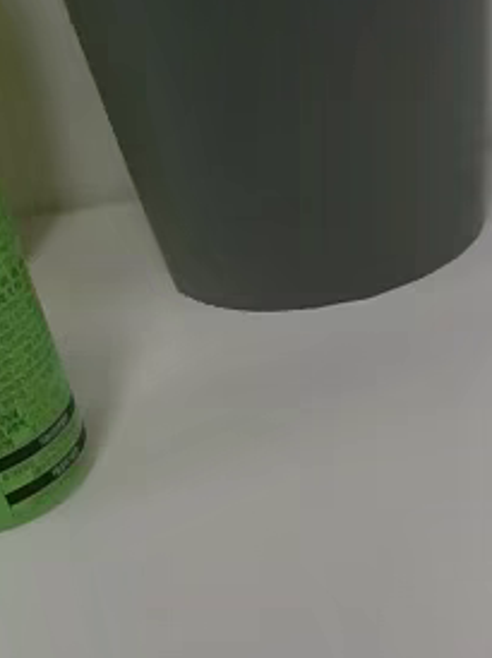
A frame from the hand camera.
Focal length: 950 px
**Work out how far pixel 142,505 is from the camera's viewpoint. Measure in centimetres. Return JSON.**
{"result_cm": 30.6}

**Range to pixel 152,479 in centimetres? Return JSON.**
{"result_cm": 31.9}

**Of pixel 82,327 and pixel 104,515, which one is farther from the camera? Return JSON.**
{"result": "pixel 82,327"}

